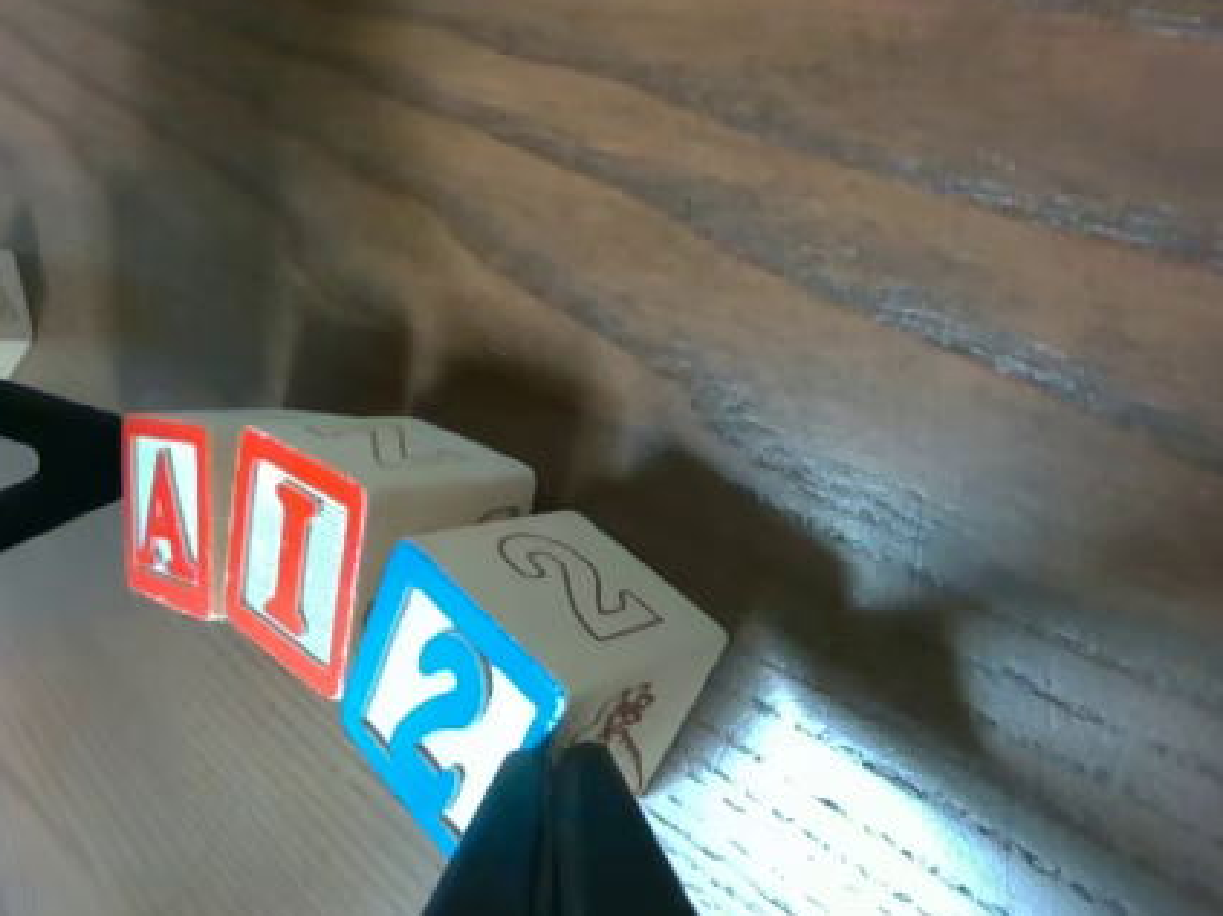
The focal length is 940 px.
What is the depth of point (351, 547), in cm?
11.3
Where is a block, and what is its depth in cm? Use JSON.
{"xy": [536, 642], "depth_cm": 9.5}
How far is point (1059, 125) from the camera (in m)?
0.09
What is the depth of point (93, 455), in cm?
16.8
